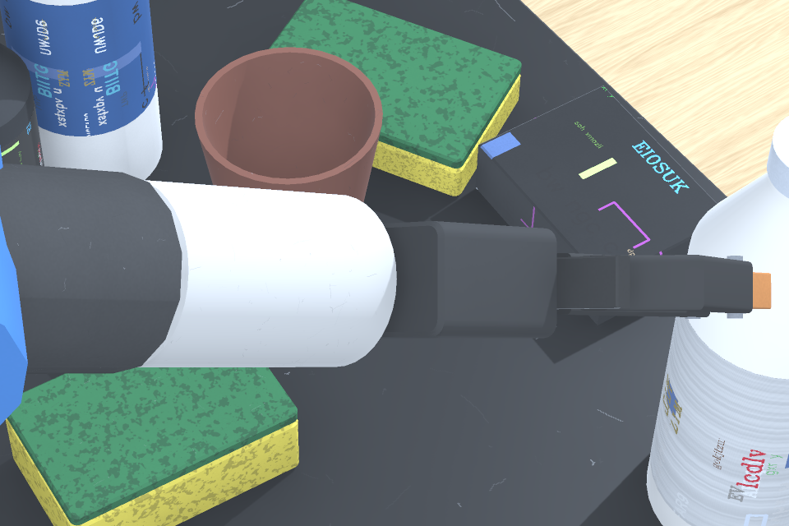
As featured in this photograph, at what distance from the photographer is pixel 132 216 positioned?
51.8 cm

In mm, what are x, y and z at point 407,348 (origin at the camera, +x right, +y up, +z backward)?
(5, -35, -906)

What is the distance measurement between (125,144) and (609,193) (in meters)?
0.204

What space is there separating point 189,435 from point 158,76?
228mm

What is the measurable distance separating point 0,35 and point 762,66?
104.1 centimetres

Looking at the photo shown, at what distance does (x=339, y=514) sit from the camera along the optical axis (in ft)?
2.802

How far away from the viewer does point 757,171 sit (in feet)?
6.066

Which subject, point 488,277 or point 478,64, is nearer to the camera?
point 488,277

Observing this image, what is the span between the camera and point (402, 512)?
2.806 feet

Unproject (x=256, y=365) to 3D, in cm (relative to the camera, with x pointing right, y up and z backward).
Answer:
(-3.5, -2.6, -56.6)

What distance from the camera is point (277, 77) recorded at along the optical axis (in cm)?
91.3

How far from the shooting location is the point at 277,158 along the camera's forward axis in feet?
3.086

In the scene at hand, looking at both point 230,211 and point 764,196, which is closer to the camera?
point 230,211

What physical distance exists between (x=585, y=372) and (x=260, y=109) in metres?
0.173

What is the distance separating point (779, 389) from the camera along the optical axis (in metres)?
0.757

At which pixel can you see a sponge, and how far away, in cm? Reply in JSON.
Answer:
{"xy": [151, 442], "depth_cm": 82.9}

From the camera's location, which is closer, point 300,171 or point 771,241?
point 771,241

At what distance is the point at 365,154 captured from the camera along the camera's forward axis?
0.870 meters
